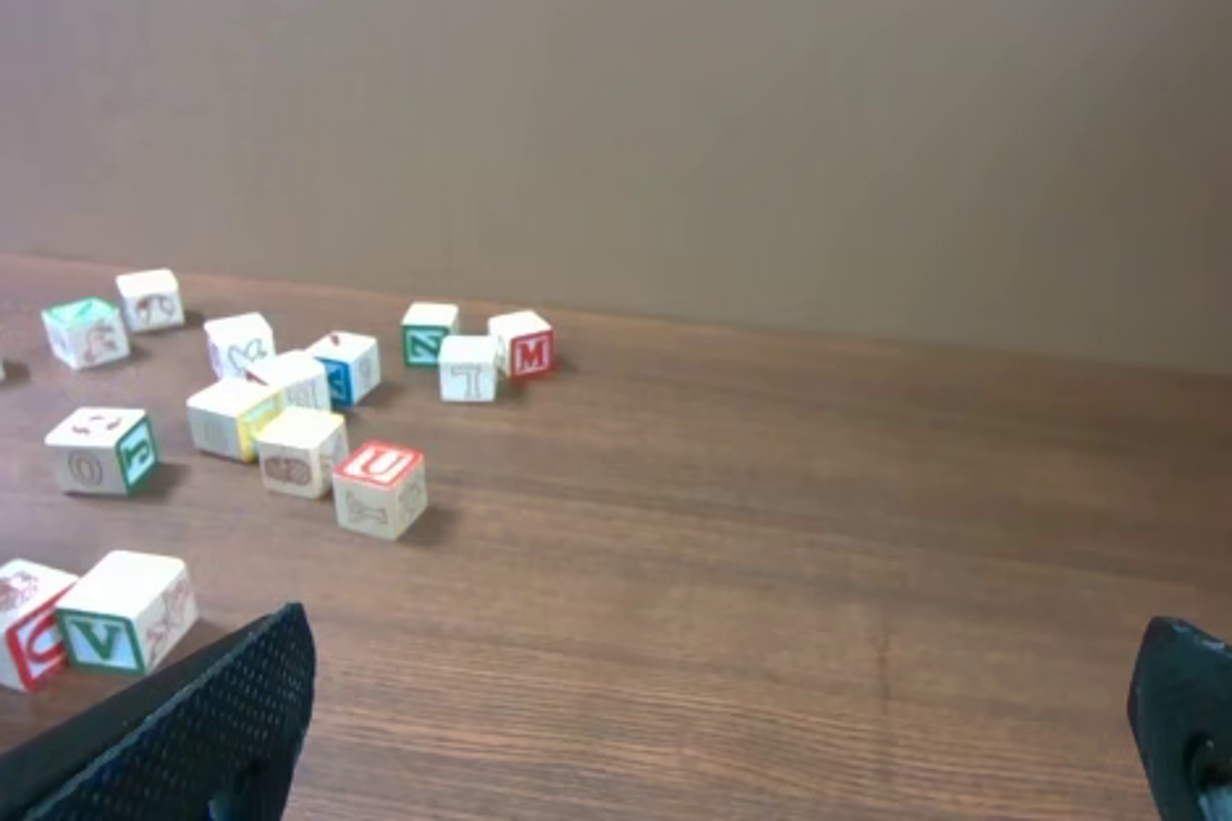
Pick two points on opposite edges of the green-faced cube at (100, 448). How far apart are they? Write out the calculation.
True size ≈ 4.1 cm
Opposite edges: (100, 407), (100, 494)
Apparent size = 494 - 407 = 87 px
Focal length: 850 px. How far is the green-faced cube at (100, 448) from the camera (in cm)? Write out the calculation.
Distance = focal length · true size / apparent size = 850 · 4.1 / 87 = 40.1 cm
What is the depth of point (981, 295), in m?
0.623
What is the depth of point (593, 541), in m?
0.399
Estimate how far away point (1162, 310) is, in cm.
62.2
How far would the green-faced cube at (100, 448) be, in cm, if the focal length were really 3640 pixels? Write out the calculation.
Distance = focal length · true size / apparent size = 3640 · 4.1 / 87 = 171.5 cm
